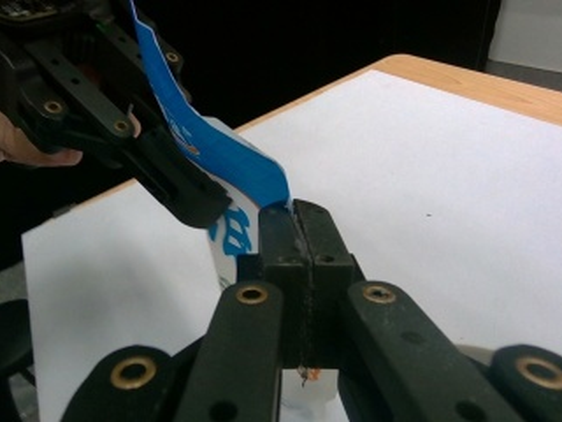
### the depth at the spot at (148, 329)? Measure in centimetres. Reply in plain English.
The distance between the lens and the spot at (148, 329) is 29 centimeters.

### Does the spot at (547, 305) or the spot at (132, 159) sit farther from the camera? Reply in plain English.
Given the spot at (547, 305) and the spot at (132, 159), the farther one from the lens is the spot at (547, 305).

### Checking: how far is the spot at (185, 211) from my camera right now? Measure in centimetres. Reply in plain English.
Measured from the camera, the spot at (185, 211) is 15 centimeters away.

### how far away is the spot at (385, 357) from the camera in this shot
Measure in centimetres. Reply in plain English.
The z-distance from the camera to the spot at (385, 357) is 6 centimeters.

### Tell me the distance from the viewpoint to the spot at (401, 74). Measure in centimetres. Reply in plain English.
The spot at (401, 74) is at a depth of 56 centimeters.

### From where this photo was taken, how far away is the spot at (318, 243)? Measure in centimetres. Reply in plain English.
The distance from the camera to the spot at (318, 243) is 9 centimeters.

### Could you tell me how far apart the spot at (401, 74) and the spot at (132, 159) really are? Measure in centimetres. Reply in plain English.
Between the spot at (401, 74) and the spot at (132, 159), the distance is 52 centimeters.

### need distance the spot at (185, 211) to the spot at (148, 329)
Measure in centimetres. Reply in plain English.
Taking depth into account, the spot at (185, 211) and the spot at (148, 329) are 18 centimeters apart.

